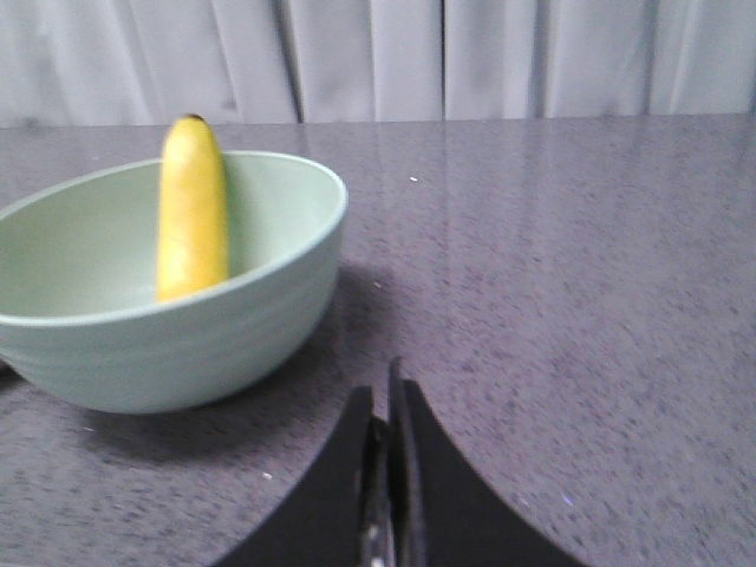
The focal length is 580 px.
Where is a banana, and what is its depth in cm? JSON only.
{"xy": [193, 217], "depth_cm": 34.5}
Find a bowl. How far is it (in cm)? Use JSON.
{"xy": [88, 333], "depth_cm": 22.7}
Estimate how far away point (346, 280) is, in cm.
41.6
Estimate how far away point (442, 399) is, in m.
0.303
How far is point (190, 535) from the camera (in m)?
0.246
